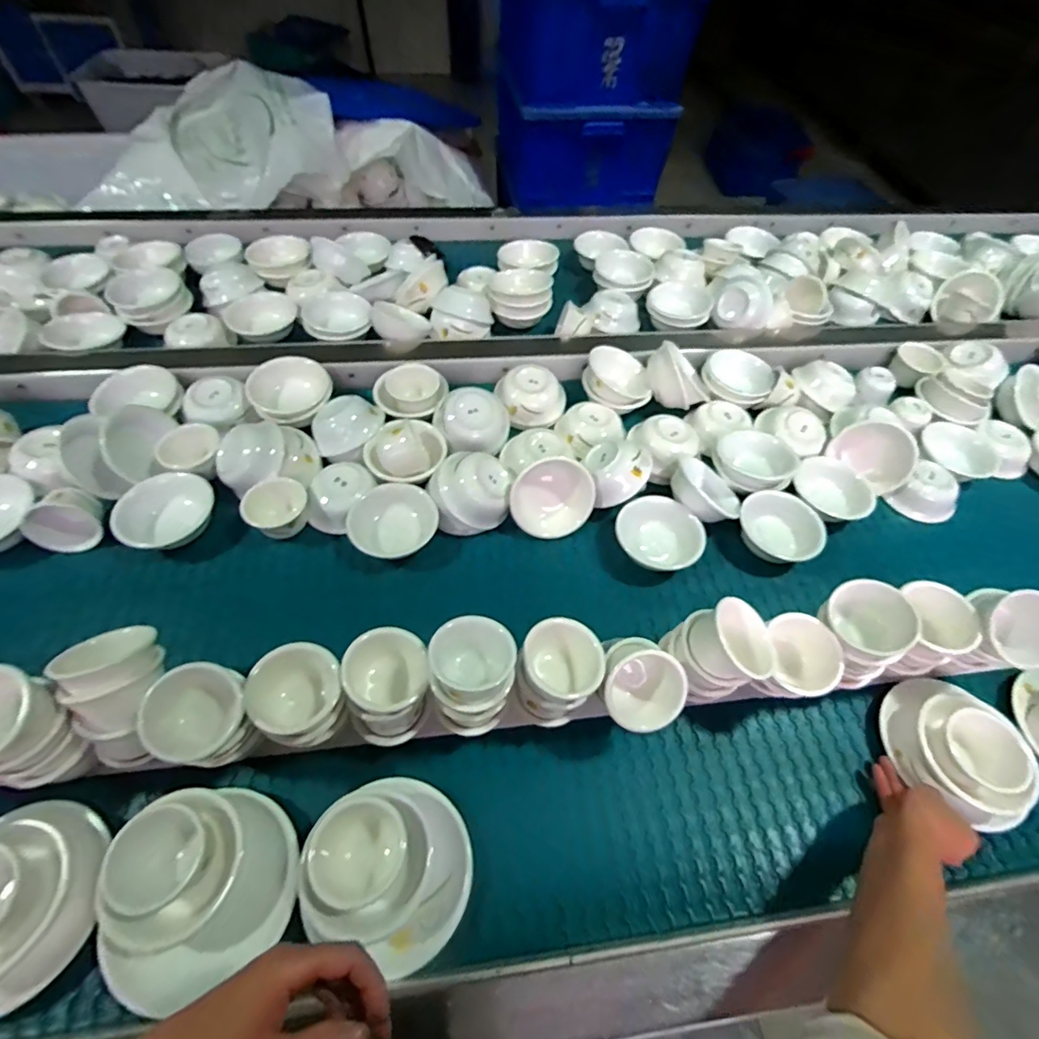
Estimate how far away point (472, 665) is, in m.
0.44
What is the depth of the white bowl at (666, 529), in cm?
68.2
